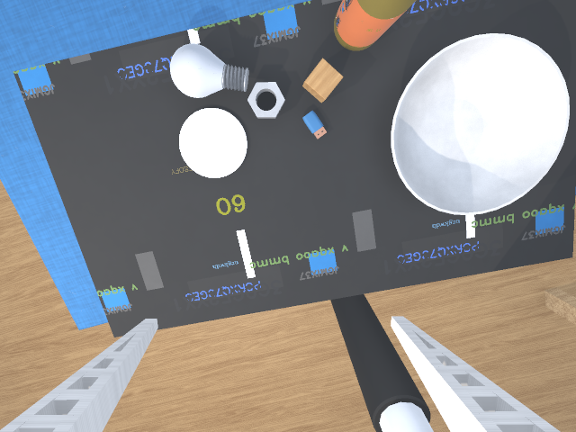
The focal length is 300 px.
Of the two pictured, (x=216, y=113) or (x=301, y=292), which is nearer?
(x=216, y=113)

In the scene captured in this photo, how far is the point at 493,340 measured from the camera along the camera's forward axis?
59.14 inches

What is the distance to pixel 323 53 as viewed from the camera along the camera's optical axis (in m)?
0.360

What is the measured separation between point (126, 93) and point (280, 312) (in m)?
1.239

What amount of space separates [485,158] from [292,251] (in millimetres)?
271

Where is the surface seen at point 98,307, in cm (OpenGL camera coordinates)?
(-28.2, -13.6, -43.0)

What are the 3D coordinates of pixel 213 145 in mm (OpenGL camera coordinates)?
(-95, 90, -376)

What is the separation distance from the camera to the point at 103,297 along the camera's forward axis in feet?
1.398

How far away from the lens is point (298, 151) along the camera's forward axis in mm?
387

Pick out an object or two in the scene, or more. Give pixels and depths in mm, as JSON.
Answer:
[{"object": "nut", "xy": [265, 88], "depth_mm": 348}, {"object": "coaster", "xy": [212, 142], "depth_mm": 375}, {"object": "plug", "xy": [314, 124], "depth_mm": 370}, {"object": "bowl", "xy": [480, 124], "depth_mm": 384}, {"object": "block", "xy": [322, 80], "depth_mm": 338}, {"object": "bulb", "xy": [204, 72], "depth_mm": 313}]

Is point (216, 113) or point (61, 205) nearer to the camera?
point (216, 113)

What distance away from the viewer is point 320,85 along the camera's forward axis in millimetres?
339

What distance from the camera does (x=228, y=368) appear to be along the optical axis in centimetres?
149.1

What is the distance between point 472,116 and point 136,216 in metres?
0.451

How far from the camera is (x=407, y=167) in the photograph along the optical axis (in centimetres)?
37.5

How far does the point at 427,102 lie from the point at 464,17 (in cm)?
9.9

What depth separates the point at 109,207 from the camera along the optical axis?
1.293 ft
